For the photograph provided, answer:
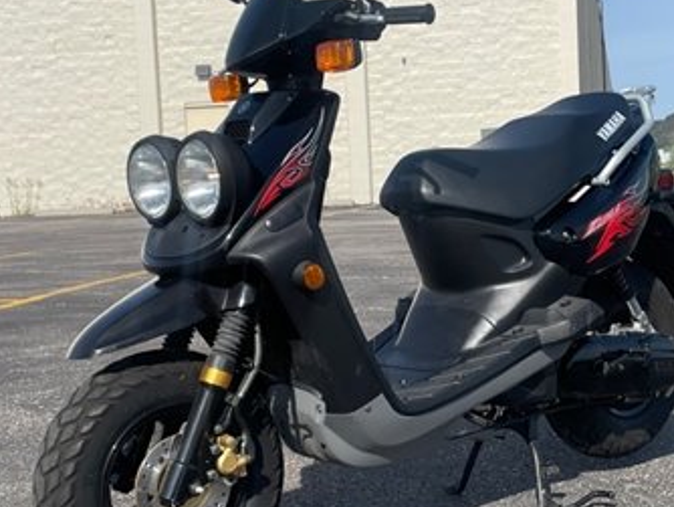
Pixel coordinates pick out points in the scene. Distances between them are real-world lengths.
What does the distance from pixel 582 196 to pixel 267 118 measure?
1253mm

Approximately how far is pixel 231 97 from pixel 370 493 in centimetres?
154

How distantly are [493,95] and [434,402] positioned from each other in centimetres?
2665

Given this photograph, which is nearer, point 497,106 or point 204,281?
point 204,281

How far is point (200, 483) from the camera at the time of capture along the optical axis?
2936mm

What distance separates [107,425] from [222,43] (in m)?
29.1

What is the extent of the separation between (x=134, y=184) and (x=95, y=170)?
29.6 meters

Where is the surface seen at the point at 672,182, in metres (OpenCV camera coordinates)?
(1.30, -0.27, 4.16)

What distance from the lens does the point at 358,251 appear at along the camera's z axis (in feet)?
45.5

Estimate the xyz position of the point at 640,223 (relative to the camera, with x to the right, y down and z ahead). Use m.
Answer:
(1.08, -0.11, 3.85)

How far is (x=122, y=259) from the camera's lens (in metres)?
14.3

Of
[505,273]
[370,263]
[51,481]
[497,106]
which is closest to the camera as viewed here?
[51,481]

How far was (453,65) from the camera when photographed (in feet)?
96.3

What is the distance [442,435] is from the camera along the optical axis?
3.27 metres

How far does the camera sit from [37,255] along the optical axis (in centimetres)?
1572

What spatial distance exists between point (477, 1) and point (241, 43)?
88.2ft

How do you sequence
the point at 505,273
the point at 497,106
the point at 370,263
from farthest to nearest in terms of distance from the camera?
the point at 497,106 → the point at 370,263 → the point at 505,273

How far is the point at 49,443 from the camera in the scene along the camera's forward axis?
111 inches

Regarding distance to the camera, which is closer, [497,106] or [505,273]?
[505,273]

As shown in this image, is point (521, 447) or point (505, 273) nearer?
point (505, 273)

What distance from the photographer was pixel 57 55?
3176 centimetres

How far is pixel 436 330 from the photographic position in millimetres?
3685

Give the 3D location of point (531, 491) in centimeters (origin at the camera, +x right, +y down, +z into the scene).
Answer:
(69, 85, 387)
